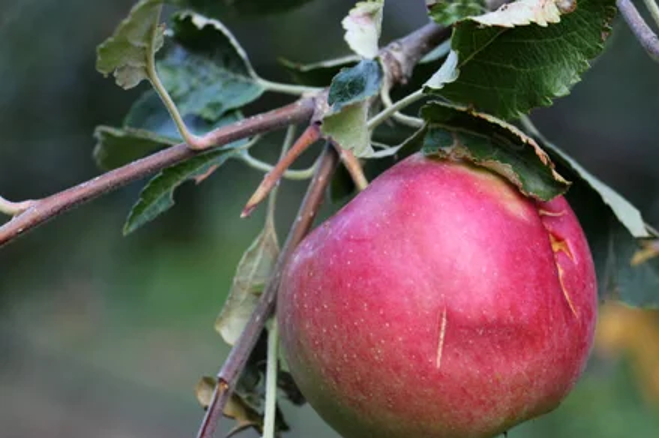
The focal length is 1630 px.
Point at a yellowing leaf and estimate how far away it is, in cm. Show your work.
Location: (248, 284)
Opposite edges: (224, 339), (272, 225)
Span in pixels = sqrt((272 - 224)^2 + (339 - 225)^2) = 124 px
Real span: about 3.2 cm
Distance = focal length * real span / span in pixels = 1630 * 3.2 / 124 = 42.1 cm
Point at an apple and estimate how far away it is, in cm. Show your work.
Location: (439, 311)
Opposite edges: (291, 374), (586, 245)
Span in pixels = sqrt((586 - 291)^2 + (374 - 245)^2) = 322 px
Real span: about 7.4 cm
Distance = focal length * real span / span in pixels = 1630 * 7.4 / 322 = 37.5 cm
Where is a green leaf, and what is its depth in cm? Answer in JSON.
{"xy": [629, 242], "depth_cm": 43.1}
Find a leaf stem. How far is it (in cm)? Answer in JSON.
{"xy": [270, 393], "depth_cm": 39.8}
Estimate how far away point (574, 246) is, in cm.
39.0
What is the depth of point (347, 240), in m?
0.377
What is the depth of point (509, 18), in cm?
36.1
